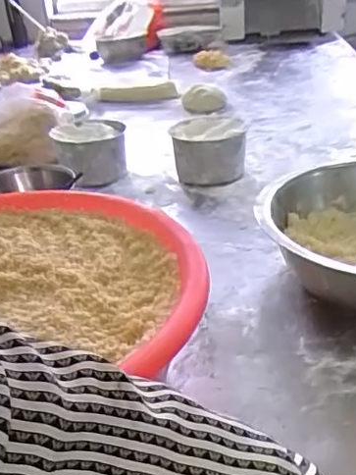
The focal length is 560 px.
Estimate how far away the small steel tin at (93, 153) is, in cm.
114.4
